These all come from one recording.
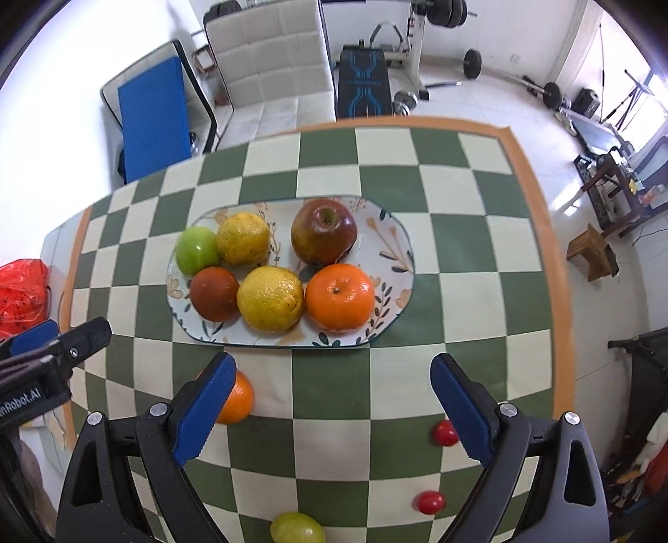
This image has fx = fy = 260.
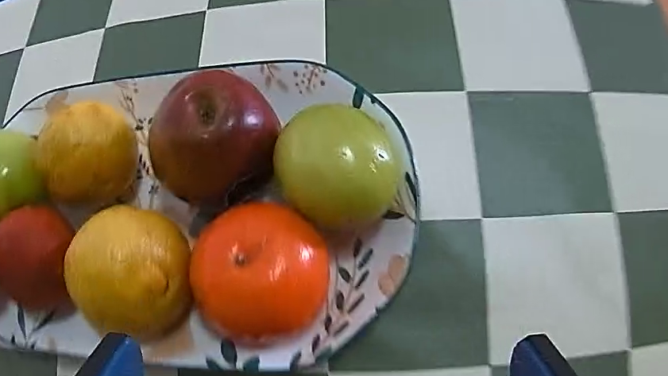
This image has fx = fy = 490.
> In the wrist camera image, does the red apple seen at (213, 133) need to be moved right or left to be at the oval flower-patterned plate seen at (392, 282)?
right
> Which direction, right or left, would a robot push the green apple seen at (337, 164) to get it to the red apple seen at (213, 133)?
left
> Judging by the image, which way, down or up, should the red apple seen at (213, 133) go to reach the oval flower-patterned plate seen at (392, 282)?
down
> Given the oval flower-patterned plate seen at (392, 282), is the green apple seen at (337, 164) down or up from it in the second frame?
up
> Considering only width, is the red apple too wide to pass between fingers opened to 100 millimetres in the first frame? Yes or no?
no
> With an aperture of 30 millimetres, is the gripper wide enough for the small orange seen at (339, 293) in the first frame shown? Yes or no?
no
